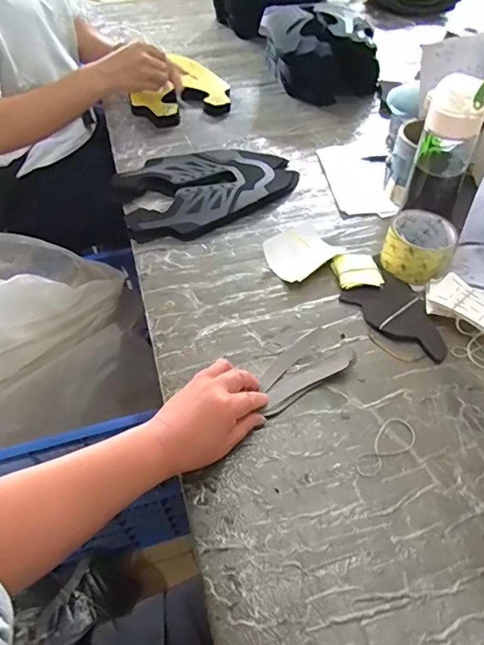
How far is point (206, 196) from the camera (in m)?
0.778
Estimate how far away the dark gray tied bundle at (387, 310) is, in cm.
60.8
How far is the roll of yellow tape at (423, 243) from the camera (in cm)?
65.2
